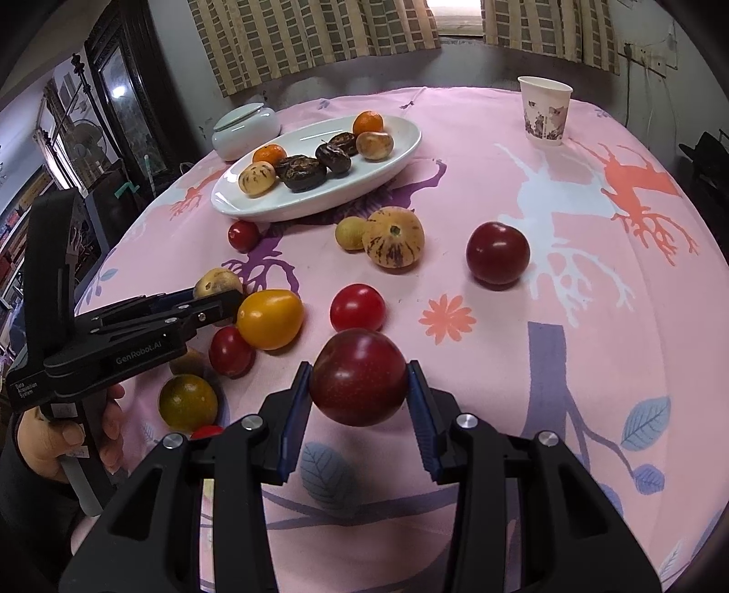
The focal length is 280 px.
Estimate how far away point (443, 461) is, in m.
0.065
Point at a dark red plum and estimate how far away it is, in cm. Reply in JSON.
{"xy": [359, 377], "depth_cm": 9.5}
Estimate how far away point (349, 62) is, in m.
0.773
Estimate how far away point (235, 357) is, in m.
0.158
